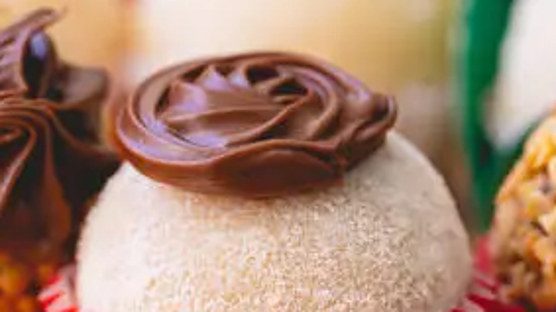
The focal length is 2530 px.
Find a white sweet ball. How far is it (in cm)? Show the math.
Location: (278, 260)
Edges: (77, 275), (466, 248)
Apparent size = √((466 − 77)² + (275 − 248)²) = 390 px
Actual size ≈ 3.2 cm
Depth = focal length × actual size / apparent size = 2530 × 3.2 / 390 = 20.8 cm
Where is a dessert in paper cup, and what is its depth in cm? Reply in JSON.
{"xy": [268, 285], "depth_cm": 20.4}
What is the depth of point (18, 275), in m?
0.220
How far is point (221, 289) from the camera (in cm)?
20.4
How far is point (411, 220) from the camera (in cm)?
20.9
